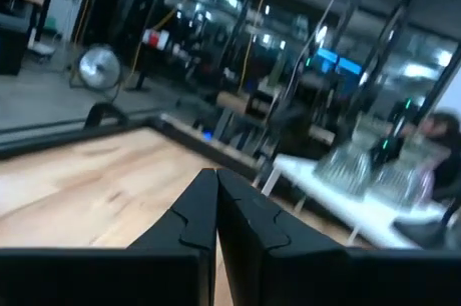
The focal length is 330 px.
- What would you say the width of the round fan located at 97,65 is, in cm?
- About 55.6cm.
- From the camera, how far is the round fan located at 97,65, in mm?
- About 4088mm.
